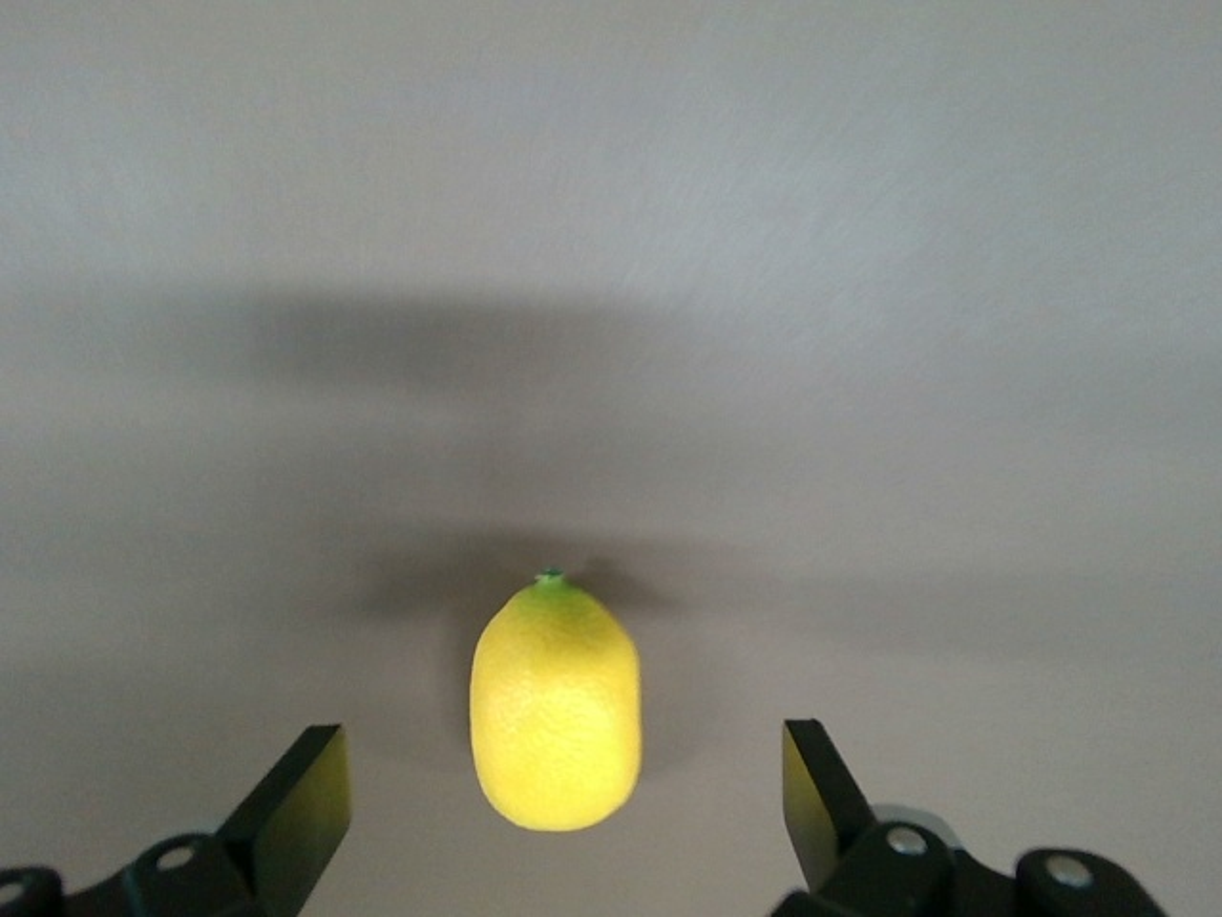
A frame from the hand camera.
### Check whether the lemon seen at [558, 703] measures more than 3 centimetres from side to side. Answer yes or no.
Yes.

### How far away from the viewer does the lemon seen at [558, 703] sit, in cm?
22.2 centimetres.

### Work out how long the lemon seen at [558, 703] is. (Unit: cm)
That's around 8.3 centimetres.

